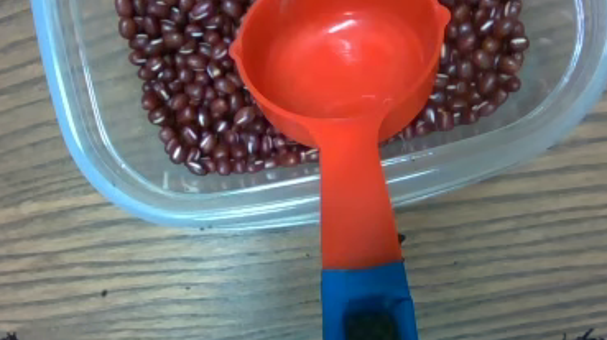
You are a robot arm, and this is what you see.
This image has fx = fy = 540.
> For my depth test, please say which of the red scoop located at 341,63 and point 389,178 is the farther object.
red scoop located at 341,63
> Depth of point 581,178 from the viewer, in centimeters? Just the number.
21.2
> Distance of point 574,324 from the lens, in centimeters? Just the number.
21.5
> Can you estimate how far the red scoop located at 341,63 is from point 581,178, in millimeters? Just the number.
110
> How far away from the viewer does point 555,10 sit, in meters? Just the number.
0.172
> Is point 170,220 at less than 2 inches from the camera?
no
